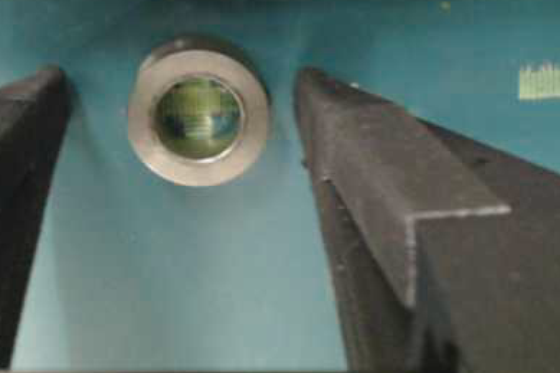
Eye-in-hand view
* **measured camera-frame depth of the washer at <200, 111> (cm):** 17.2
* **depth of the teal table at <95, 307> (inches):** 7.2
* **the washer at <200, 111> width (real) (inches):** 1.0
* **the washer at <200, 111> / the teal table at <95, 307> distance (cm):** 4.5
